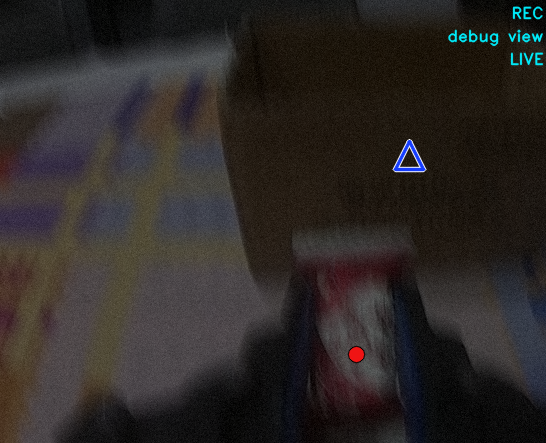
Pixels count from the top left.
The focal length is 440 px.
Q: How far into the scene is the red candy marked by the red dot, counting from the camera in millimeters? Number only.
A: 101
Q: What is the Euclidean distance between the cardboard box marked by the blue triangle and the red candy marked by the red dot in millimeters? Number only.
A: 164
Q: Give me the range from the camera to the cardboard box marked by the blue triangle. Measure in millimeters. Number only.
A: 237
